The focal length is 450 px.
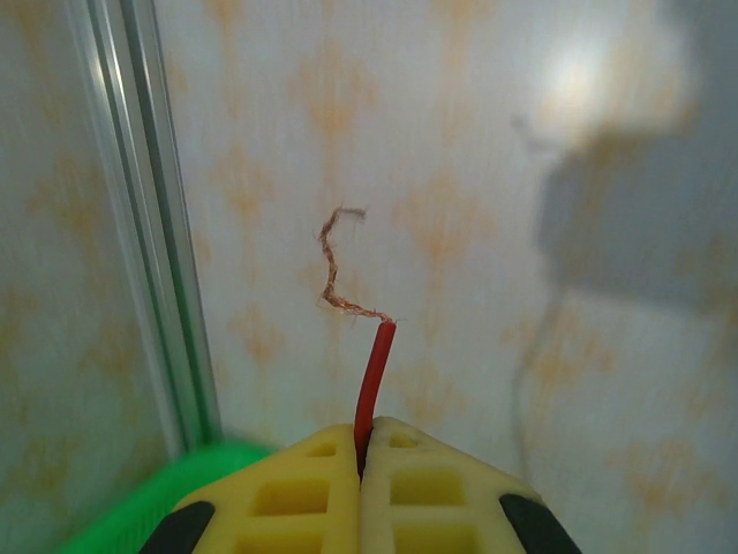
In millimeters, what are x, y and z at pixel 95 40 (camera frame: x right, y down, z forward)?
(-166, -147, 278)

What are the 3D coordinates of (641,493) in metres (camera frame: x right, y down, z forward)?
(0.160, 0.124, 0.258)

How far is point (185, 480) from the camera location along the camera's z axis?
1.285 feet

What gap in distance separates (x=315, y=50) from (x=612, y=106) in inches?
6.04

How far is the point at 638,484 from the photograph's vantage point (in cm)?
25.7

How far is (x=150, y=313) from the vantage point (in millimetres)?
369

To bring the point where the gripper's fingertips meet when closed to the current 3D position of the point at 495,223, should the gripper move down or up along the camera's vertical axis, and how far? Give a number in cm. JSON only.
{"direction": "up", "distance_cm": 6.4}

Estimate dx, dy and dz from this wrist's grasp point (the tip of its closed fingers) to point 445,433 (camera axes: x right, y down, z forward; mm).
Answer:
(56, 72, 218)

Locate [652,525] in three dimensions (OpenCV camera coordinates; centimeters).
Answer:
(16.9, 14.5, 26.3)

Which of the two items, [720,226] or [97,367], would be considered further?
[97,367]

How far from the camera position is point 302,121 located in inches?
10.65

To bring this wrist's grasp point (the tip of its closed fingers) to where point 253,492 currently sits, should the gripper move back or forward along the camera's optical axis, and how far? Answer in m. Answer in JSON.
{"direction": "back", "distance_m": 0.028}

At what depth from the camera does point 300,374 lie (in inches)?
14.23

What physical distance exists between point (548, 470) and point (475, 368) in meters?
0.080

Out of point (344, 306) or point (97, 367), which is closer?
point (344, 306)

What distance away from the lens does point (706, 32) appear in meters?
0.171

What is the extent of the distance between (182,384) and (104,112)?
0.766 ft

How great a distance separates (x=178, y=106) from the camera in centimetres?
31.2

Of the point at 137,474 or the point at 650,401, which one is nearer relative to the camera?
the point at 650,401

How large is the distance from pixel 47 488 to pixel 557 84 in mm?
422

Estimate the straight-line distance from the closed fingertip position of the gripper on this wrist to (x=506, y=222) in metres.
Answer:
0.172

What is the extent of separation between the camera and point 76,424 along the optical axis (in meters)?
0.341

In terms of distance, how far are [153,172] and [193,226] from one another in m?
0.050

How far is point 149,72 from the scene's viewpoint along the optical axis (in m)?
0.297

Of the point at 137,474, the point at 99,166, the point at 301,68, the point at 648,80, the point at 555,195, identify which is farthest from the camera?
the point at 137,474

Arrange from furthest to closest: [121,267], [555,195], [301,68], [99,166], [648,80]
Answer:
1. [121,267]
2. [99,166]
3. [301,68]
4. [555,195]
5. [648,80]
